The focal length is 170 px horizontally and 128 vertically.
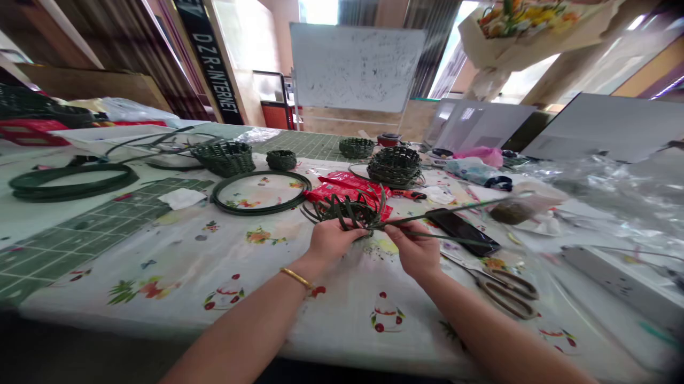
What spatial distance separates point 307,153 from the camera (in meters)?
0.82

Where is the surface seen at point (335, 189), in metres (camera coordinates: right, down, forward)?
(-0.029, -0.015, 0.479)

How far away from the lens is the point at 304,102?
1874 mm

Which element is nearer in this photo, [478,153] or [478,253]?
[478,253]

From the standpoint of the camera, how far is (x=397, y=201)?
516 millimetres

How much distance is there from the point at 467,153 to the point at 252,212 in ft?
3.44

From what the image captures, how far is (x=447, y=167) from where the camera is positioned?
74.9 centimetres

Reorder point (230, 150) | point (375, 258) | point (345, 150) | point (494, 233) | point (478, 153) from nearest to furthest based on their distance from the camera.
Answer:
1. point (375, 258)
2. point (494, 233)
3. point (230, 150)
4. point (345, 150)
5. point (478, 153)

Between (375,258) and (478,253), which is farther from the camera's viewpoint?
(478,253)

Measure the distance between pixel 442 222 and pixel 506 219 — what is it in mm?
186

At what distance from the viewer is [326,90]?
1770 millimetres

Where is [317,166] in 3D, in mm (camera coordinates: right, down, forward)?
(-112, -147, 687)

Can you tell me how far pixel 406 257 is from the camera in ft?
0.79

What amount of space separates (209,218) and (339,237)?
0.34 meters

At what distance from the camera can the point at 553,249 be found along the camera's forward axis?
39.3 cm

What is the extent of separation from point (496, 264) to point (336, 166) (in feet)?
1.99

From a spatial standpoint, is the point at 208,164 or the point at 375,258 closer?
the point at 375,258

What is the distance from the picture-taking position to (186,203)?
423 mm

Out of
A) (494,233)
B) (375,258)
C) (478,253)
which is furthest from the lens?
(494,233)

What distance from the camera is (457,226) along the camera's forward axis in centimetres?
43.4

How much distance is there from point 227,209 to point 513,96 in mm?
3225

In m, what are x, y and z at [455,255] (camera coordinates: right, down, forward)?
(0.236, 0.178, 0.359)

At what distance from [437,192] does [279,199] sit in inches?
19.96
